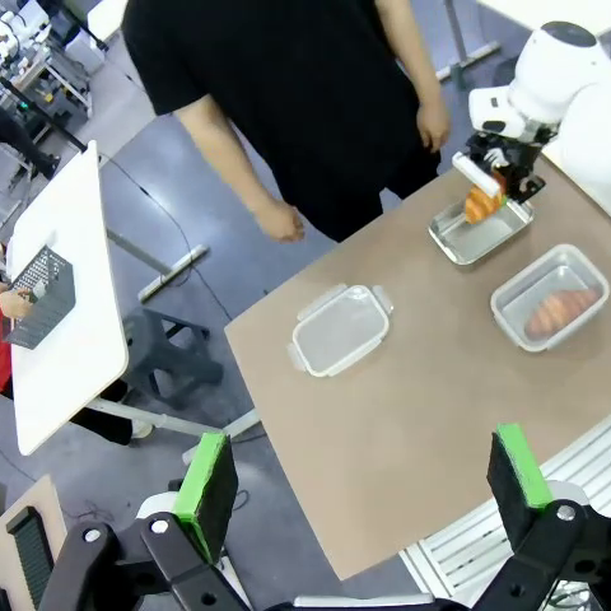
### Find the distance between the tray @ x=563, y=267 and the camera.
79.6 cm or so.

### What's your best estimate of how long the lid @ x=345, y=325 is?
My estimate is 22.6 cm.

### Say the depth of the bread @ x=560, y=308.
About 73.8 cm.

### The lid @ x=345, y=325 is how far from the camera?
I'd say 91.1 cm.

